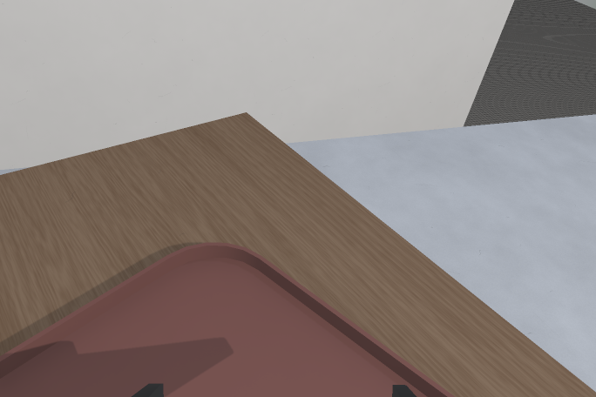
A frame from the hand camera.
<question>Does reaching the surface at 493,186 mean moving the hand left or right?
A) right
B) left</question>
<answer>A</answer>
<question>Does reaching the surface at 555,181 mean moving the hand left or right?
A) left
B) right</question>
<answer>B</answer>
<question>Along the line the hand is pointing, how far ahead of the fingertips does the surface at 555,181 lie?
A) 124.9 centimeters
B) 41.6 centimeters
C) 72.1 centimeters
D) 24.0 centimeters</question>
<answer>D</answer>
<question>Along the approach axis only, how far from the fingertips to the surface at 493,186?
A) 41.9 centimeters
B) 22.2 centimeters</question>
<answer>B</answer>
